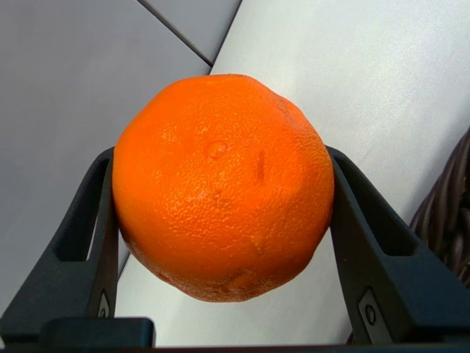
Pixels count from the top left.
the orange located at [224, 175] grasp width	6.1 cm
estimated depth of the orange located at [224, 175]	7.8 cm
